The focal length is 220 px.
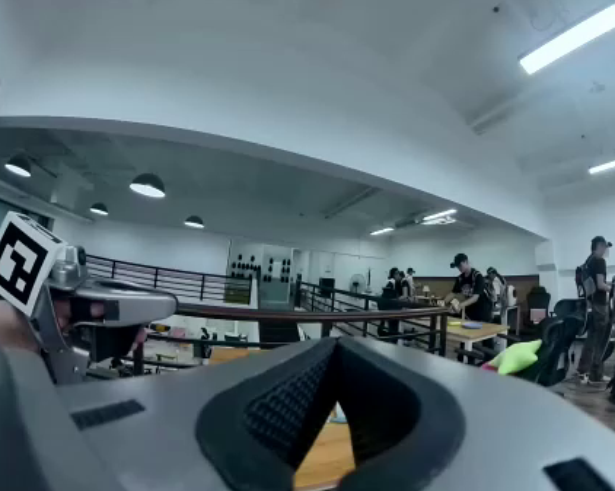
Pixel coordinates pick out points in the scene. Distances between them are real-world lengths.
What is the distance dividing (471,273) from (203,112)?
131.20 inches

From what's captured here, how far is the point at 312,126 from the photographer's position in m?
1.620

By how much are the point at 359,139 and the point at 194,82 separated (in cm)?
142.3

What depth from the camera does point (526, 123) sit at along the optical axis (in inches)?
73.86

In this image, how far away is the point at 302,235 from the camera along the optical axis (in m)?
6.424

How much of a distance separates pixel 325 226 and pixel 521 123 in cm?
537.6

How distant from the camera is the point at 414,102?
6.655ft

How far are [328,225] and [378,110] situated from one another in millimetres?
4800

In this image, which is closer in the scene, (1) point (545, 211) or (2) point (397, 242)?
(1) point (545, 211)

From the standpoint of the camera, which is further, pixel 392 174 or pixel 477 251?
pixel 477 251

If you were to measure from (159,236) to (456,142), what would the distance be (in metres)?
7.288

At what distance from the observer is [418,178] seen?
6.203 feet

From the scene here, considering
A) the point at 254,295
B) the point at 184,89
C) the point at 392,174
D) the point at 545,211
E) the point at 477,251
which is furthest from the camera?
the point at 254,295

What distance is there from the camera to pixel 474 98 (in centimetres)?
196.2

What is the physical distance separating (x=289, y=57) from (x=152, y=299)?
226.2 centimetres

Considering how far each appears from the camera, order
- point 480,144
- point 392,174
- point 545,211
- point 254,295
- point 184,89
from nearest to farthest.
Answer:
point 184,89 → point 392,174 → point 480,144 → point 545,211 → point 254,295

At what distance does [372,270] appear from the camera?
6136 mm

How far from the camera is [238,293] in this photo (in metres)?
6.821

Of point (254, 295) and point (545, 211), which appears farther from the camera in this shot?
point (254, 295)

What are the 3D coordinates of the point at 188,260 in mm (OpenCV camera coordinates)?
(-3469, 451, 6212)

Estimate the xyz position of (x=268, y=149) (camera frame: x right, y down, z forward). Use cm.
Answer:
(-29.7, -69.8, 153.2)

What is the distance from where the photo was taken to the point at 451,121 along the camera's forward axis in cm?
219.9

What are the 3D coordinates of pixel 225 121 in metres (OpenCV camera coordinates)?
(-0.614, -0.870, 1.422)
